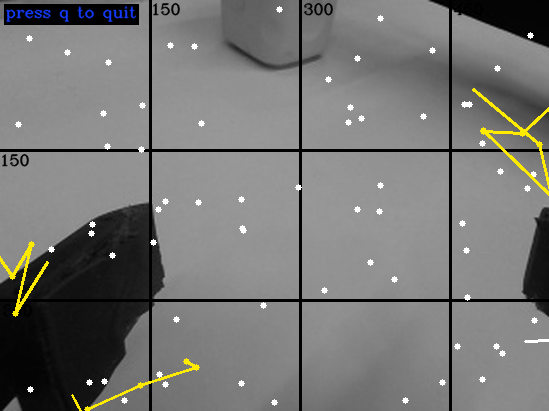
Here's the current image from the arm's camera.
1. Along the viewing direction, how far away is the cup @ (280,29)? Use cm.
Approximately 30.3 cm.
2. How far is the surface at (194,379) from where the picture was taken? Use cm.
Approximately 14.5 cm.
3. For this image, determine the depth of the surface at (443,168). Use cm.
Approximately 25.5 cm.
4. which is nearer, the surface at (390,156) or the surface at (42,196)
The surface at (42,196).
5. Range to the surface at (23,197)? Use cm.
Approximately 20.1 cm.
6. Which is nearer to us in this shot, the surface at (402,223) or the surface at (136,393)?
The surface at (136,393).
